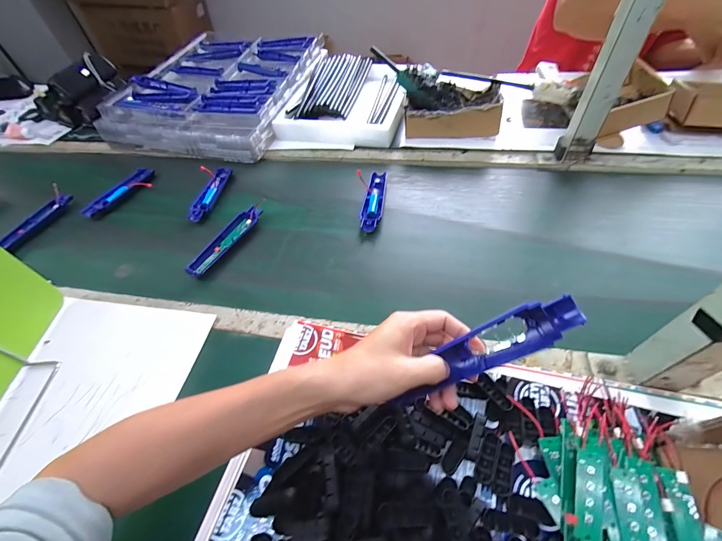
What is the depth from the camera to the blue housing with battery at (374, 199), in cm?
61.1
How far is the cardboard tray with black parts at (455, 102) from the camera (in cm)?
74.0
